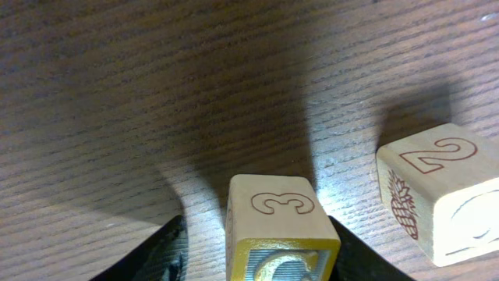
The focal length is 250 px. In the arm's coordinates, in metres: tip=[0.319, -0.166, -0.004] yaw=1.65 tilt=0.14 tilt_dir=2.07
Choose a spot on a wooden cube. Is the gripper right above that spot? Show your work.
Wooden cube: at (439, 164)
Where the gripper would land: (247, 219)
Error right in the image: about 0.056 m
Error up in the image: about 0.033 m
Image right, in the arm's axes = (cos(yaw), sin(yaw)) = (cos(1.65), sin(1.65)) = (-0.079, 0.997)
Image up, in the arm's axes = (-sin(yaw), cos(yaw)) = (-0.997, -0.079)
Move = error right * image right + error up * image up = 0.056 * (-0.079, 0.997) + 0.033 * (-0.997, -0.079) = (-0.037, 0.053) m
New position = tip + move = (0.319, -0.166) + (-0.037, 0.053) = (0.282, -0.113) m
Distance to move = sqrt((-0.037)^2 + 0.053^2) = 0.065 m
Lined up (within 0.02 m)? 0.065 >= 0.02, so no
